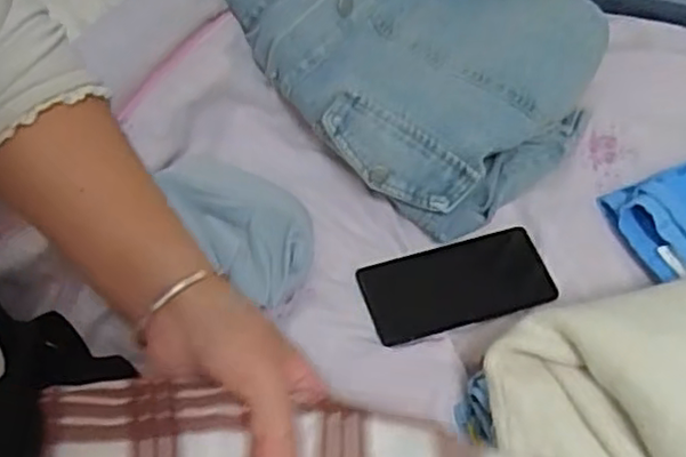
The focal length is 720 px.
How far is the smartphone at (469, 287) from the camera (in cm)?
64.0
